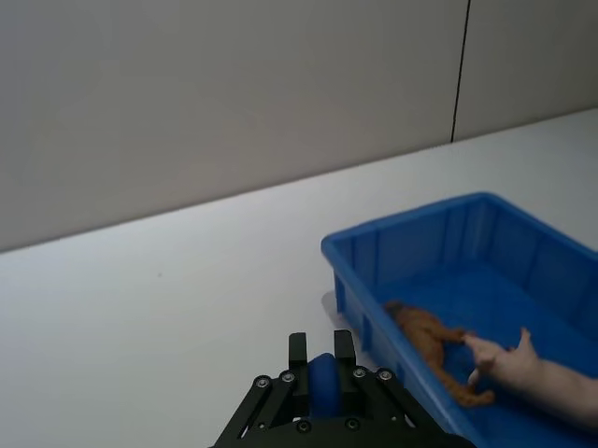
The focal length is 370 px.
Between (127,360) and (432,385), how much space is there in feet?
0.77

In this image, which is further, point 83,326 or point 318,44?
point 318,44

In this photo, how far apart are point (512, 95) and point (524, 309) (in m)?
0.47

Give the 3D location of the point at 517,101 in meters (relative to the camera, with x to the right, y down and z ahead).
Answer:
(0.382, -0.207, 0.643)

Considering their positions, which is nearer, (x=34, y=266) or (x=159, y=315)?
(x=159, y=315)

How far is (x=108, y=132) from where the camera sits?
1.389 feet

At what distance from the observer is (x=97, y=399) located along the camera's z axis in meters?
0.27

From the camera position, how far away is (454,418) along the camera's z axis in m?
0.17

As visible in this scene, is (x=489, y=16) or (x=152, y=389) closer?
(x=152, y=389)

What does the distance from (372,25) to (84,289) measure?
1.542ft

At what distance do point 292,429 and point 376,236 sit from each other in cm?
21.1

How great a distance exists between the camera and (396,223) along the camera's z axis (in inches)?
12.16

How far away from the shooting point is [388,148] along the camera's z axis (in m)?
0.59

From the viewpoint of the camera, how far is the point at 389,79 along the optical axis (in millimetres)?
535

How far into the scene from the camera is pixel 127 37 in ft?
1.28

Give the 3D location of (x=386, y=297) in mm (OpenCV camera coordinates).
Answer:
(76, 70, 327)

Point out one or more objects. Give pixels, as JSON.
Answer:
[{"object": "ball", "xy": [324, 385]}]

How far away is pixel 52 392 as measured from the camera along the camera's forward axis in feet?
0.89
